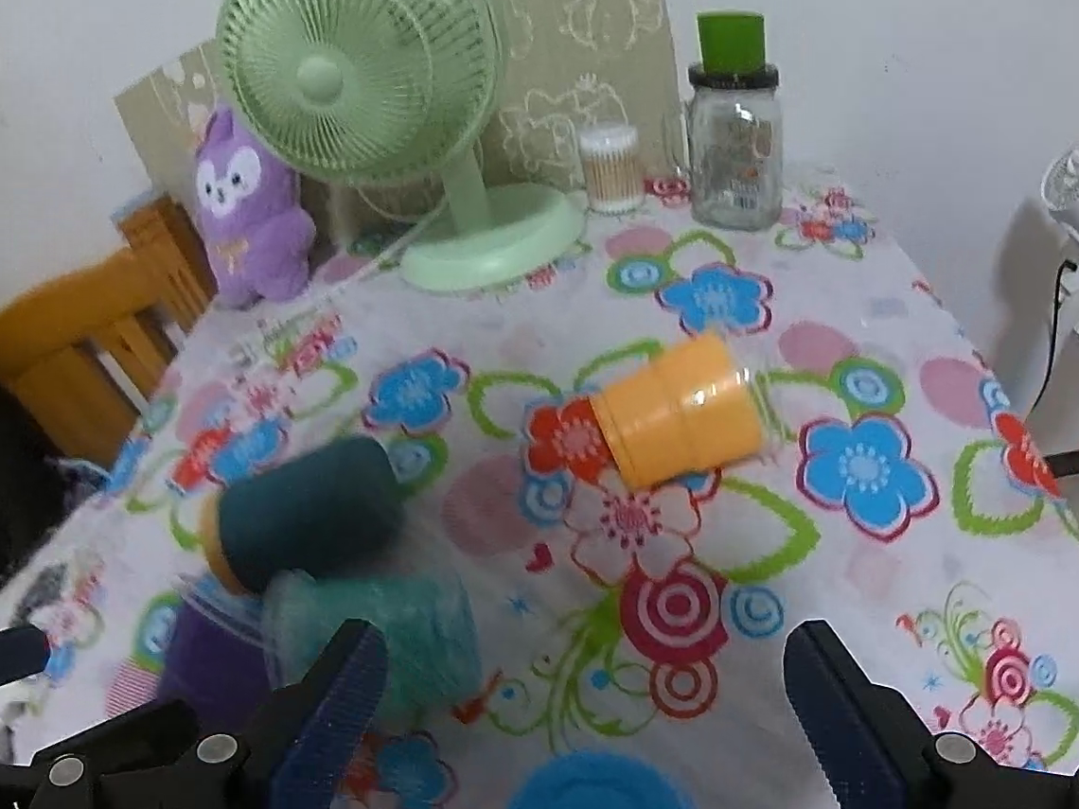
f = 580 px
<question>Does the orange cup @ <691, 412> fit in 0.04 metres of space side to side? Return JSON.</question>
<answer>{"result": false}</answer>
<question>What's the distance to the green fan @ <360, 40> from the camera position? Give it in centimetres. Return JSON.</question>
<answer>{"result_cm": 25.6}</answer>
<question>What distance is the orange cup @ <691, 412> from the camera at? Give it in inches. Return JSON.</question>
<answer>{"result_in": 10.5}</answer>
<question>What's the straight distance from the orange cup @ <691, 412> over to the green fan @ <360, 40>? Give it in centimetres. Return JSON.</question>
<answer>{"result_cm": 29.2}</answer>
